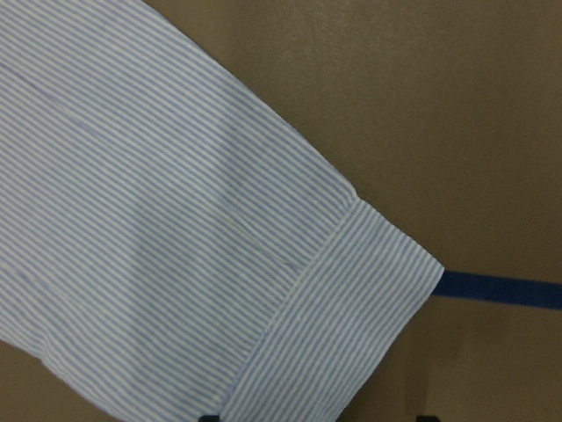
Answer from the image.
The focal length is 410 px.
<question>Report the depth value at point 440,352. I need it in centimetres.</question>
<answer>15.7 cm</answer>
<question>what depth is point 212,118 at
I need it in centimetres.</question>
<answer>15.9 cm</answer>
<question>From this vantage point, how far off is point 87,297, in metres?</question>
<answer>0.161 m</answer>
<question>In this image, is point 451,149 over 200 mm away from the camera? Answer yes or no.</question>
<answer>No</answer>
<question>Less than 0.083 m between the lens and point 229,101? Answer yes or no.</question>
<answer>No</answer>
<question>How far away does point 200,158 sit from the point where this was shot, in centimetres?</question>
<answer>16.0 cm</answer>
